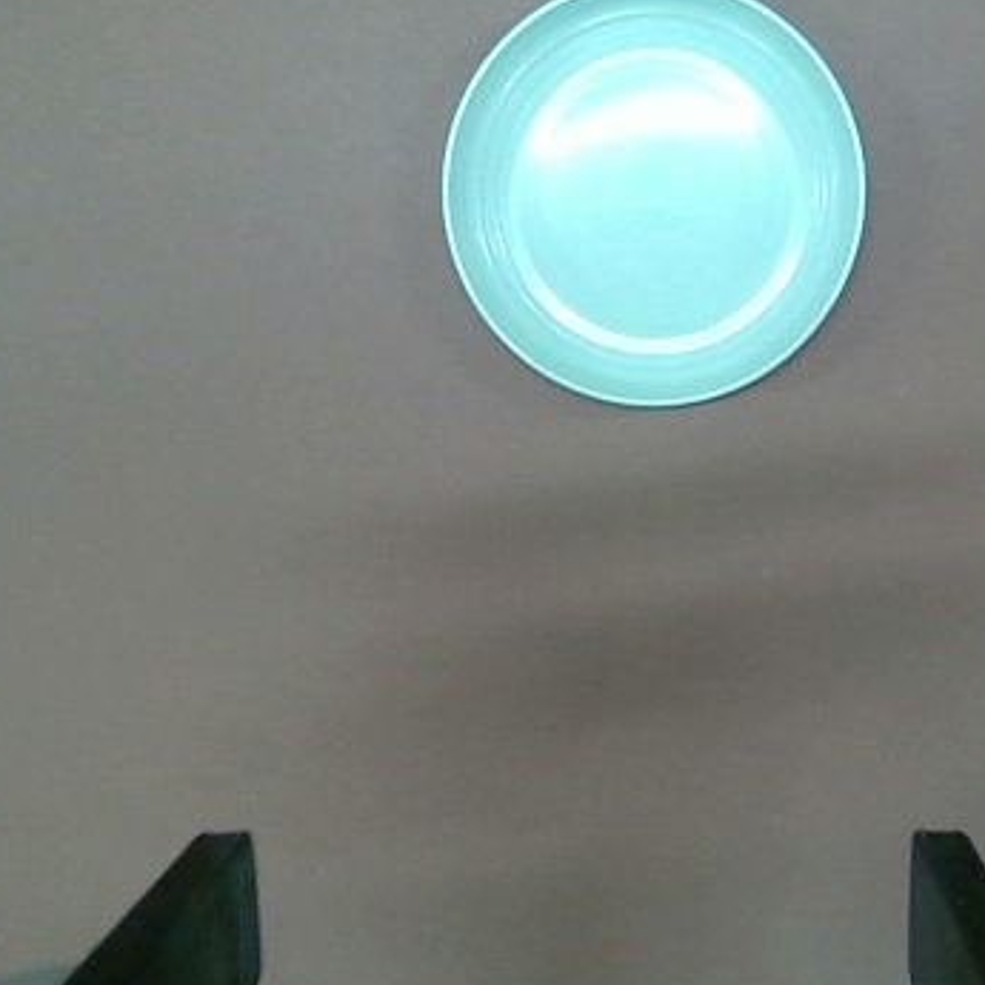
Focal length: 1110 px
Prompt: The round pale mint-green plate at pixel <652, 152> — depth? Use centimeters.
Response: 53.0 cm

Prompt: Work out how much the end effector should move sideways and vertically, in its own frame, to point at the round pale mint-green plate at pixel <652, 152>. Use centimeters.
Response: 0.7 cm to the right, 16.6 cm up

